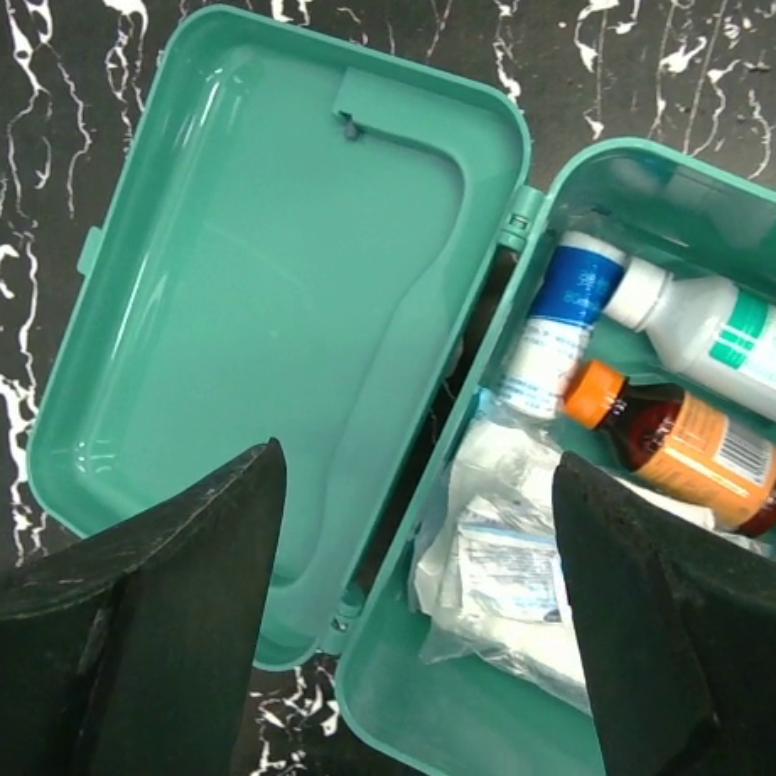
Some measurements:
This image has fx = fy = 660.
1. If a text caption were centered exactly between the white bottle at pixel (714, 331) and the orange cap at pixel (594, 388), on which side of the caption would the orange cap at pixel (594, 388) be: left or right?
left
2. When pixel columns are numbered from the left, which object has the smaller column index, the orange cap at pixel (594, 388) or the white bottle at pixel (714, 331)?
the orange cap
